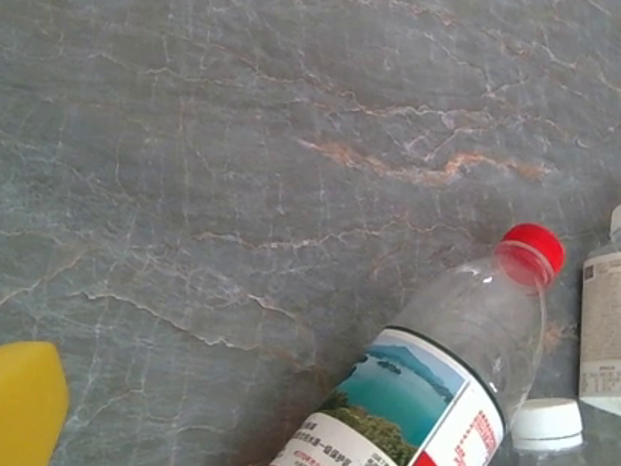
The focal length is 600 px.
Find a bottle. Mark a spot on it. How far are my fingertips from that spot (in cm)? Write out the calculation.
Where the fingertips would meet: pixel (360, 372), depth ≈ 9.4 cm
Bottle: pixel (401, 439), depth ≈ 20.8 cm
Ahead = object depth - fingertip depth = 20.8 - 9.4 = 11.4 cm
Right of the fingertips ≈ 1.6 cm
Down from the fingertips ≈ 6.6 cm
Straight-line distance = √(ahead² + right² + down²) = √(11.4² + 1.6² + 6.6²) = 13.3 cm
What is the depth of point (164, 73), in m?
0.26
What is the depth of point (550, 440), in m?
0.26
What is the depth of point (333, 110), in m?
0.31
